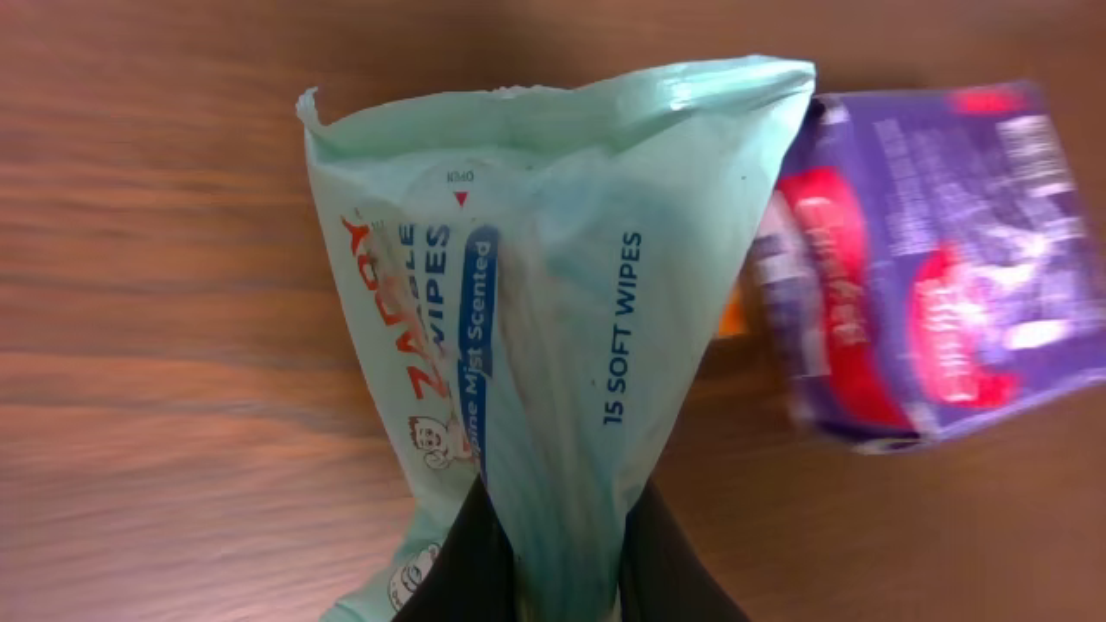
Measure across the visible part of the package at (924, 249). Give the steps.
True size ≈ 12.0 cm
Opposite edges: (884, 93), (971, 429)
Size in pixels = √((971 − 884)² + (429 − 93)²) = 347 px
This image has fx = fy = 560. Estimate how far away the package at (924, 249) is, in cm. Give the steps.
Depth = focal length × true size / size in pixels = 560 × 12.0 / 347 = 19.4 cm
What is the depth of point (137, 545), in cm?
15.2
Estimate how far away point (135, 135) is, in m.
0.169
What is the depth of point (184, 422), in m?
0.160
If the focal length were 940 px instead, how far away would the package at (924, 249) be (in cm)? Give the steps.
Depth = focal length × true size / size in pixels = 940 × 12.0 / 347 = 32.5 cm
